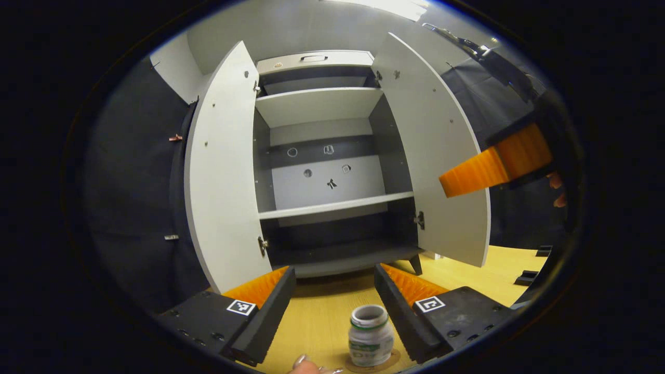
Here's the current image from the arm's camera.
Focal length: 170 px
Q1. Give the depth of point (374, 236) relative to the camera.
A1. 69.3 cm

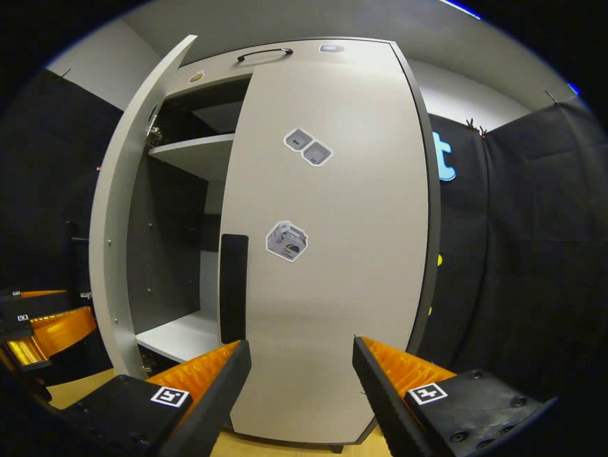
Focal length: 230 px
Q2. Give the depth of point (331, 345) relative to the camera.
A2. 22.2 cm

